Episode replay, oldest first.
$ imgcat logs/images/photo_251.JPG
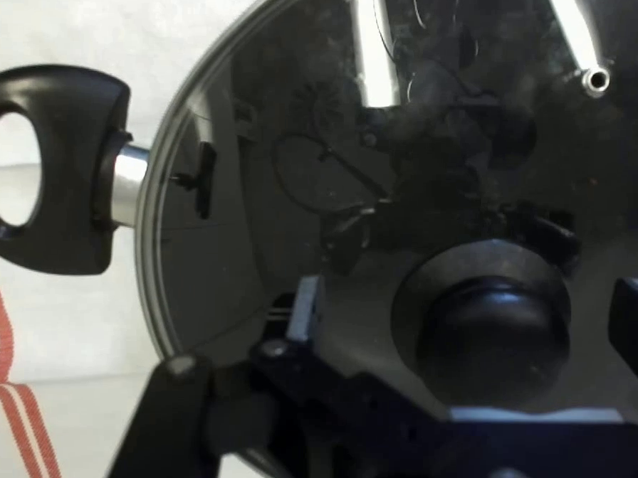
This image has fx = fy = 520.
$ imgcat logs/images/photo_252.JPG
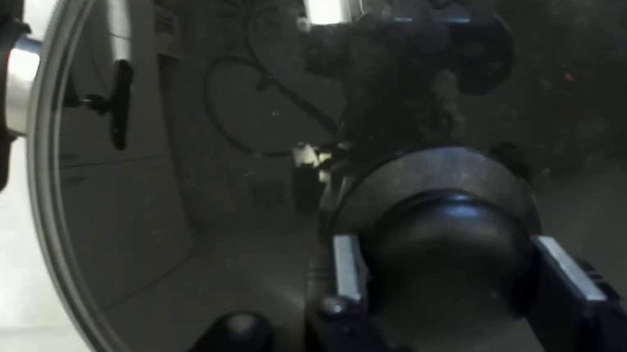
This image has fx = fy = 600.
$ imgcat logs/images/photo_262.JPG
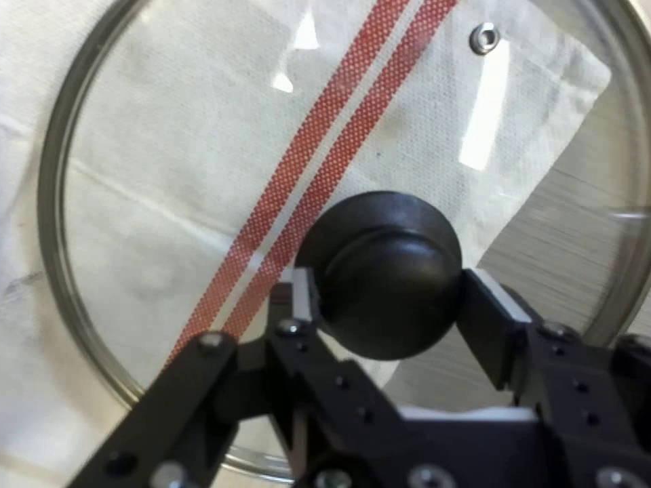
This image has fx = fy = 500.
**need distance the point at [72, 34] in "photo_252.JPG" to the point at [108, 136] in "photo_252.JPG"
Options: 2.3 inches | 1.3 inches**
1.3 inches

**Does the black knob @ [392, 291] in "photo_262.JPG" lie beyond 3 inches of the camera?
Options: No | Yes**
Yes

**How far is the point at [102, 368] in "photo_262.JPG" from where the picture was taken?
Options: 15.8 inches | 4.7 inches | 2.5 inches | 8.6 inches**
8.6 inches

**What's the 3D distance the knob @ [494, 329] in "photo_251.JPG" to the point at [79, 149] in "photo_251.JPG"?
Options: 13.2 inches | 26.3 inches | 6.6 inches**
6.6 inches

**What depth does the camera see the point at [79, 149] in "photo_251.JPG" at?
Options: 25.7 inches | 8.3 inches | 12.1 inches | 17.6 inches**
8.3 inches

